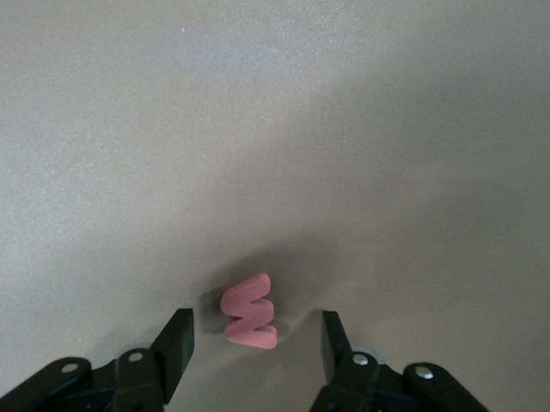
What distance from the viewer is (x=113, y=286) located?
155 mm

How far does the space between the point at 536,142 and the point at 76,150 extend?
0.678 feet

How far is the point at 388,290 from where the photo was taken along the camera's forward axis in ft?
0.529

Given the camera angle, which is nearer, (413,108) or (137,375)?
(137,375)

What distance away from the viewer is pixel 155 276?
155 millimetres

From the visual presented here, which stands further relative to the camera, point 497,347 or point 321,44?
point 497,347

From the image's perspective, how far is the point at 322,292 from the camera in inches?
6.30

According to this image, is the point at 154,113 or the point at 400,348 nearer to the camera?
the point at 154,113

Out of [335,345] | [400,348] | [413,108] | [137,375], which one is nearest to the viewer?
[137,375]

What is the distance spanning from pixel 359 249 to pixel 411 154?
49 mm

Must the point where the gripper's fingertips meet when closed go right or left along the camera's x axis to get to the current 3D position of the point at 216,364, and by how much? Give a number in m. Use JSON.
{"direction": "left", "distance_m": 0.020}

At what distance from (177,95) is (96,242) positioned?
7.6 centimetres

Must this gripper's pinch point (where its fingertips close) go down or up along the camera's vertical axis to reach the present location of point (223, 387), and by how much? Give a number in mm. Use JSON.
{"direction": "down", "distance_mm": 27}

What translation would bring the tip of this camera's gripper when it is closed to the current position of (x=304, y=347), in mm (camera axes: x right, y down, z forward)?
(24, 6, 1)

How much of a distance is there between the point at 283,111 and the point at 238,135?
22mm

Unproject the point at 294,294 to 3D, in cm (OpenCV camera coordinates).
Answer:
(0.8, 4.1, 16.0)

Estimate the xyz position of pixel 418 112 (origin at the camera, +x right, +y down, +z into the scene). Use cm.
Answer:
(6.2, -4.3, 14.7)

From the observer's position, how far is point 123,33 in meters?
0.136

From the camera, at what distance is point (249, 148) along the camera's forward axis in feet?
0.482

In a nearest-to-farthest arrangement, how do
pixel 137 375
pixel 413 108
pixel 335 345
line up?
pixel 137 375 → pixel 335 345 → pixel 413 108

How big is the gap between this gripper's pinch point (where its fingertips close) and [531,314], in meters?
0.139

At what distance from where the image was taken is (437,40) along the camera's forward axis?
14.2cm

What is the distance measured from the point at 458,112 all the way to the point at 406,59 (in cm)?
3.3

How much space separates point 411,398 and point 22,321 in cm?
17.1

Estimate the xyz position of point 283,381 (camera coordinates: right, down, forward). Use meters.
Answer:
(0.003, 0.087, 0.168)

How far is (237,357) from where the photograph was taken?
0.538 ft

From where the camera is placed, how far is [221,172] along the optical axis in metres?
0.148
